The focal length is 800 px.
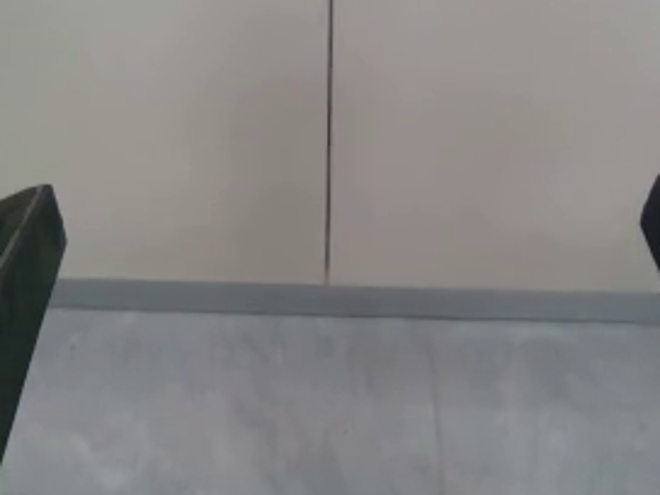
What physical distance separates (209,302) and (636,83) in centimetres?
52.7

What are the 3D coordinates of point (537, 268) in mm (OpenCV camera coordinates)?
(218, 21, 837)

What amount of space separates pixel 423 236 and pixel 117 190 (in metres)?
0.307

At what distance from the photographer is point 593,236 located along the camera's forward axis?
2.641 ft

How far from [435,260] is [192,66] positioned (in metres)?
0.327

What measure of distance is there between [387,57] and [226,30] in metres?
0.133

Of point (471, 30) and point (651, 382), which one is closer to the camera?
point (471, 30)

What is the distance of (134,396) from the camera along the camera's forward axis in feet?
2.918

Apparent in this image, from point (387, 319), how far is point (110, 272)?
0.338 meters

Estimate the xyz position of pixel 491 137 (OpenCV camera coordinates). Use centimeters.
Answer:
(14.5, -10.0, 71.5)

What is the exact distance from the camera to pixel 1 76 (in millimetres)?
665

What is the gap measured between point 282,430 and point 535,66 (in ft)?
1.526

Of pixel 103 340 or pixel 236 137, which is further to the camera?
pixel 103 340

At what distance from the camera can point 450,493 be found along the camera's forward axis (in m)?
0.822

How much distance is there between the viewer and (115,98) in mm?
682

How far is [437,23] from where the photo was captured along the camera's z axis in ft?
2.078

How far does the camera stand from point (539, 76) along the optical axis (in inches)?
26.34

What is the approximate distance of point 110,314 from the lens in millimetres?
959

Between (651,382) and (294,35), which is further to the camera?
(651,382)

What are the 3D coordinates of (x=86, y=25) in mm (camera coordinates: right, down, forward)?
(-199, -181, 632)

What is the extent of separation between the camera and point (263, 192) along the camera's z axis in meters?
0.761
